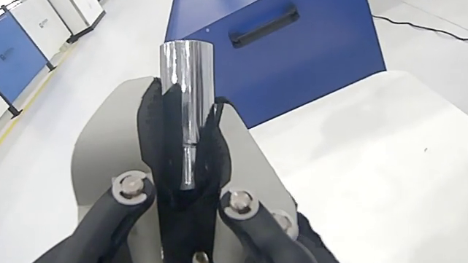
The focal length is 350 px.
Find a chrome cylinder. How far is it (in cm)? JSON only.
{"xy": [186, 103], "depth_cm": 12.0}
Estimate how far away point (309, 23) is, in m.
0.686
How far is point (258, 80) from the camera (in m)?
0.742
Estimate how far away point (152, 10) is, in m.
5.158
